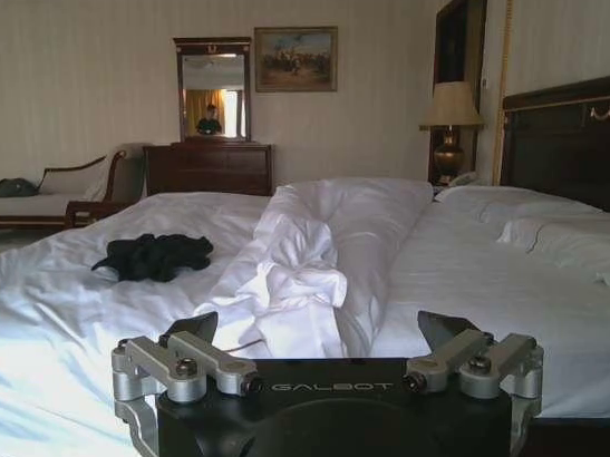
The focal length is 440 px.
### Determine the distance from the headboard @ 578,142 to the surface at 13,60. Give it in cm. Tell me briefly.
Just about 475 centimeters.

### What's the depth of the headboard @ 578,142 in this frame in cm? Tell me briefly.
195 centimeters, roughly.

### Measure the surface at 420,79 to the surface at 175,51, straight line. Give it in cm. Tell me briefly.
About 237 centimeters.

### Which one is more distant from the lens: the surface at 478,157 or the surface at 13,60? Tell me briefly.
Farther: the surface at 13,60

